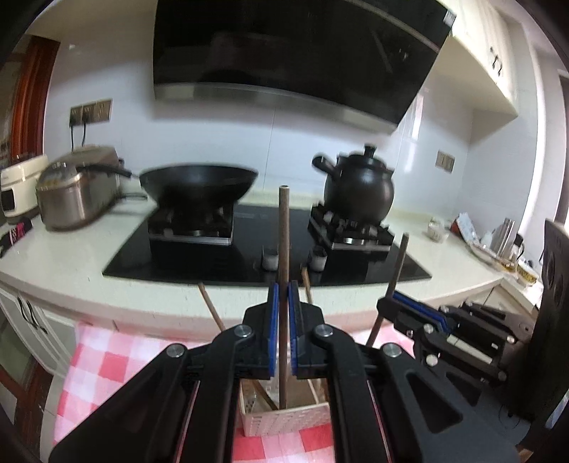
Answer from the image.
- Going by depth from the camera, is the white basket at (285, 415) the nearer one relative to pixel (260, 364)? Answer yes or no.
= no
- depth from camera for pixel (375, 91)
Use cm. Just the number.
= 59
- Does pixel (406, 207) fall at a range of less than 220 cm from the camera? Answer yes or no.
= yes
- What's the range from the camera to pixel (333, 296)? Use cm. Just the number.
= 40
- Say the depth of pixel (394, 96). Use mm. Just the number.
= 598
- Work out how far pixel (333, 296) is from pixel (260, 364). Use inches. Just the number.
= 14
